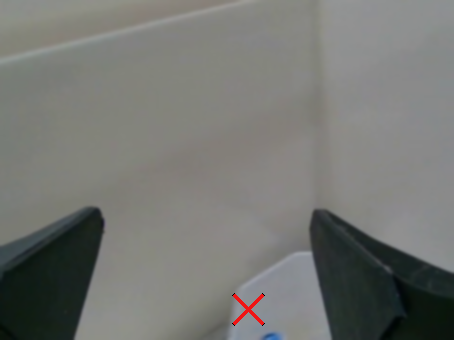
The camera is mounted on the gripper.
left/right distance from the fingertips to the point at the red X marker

Right by 3.9cm.

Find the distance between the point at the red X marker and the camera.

Approx. 40.9cm.

